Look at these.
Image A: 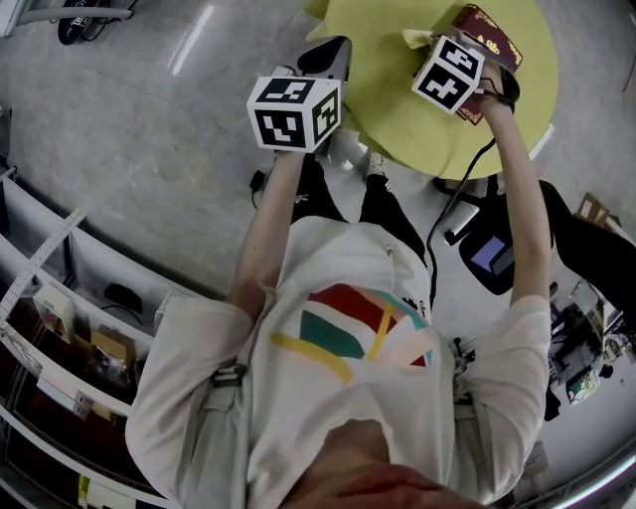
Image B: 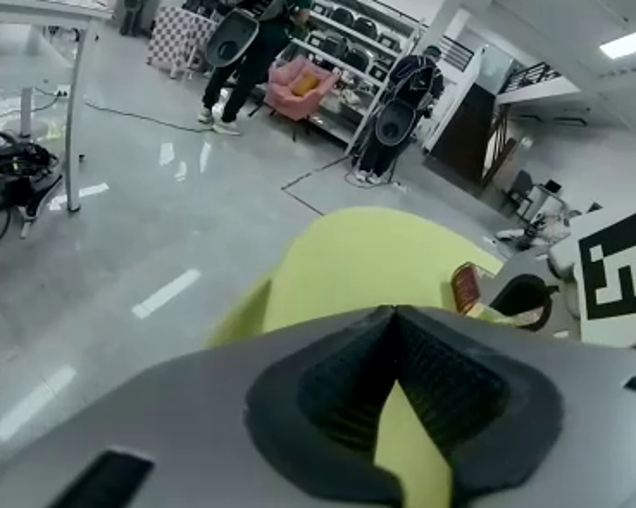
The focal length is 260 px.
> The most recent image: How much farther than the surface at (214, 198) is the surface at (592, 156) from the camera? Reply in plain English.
The front-to-back separation from the surface at (214, 198) back to the surface at (592, 156) is 3.9ft.
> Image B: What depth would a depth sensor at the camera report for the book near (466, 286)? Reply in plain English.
The z-distance from the camera to the book near (466, 286) is 1.0ft.
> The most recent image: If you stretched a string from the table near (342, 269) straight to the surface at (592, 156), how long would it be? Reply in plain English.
The real-world distance between the table near (342, 269) and the surface at (592, 156) is approximately 17.3ft.
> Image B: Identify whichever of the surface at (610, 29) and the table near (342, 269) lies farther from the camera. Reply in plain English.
Of the two, the surface at (610, 29) and the table near (342, 269), the farther is the surface at (610, 29).
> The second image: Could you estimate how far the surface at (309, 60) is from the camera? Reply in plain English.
The depth of the surface at (309, 60) is 8.6ft.
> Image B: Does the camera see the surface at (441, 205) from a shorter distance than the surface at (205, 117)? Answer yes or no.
No.
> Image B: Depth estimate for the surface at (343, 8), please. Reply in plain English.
Measured from the camera, the surface at (343, 8) is 7.5ft away.
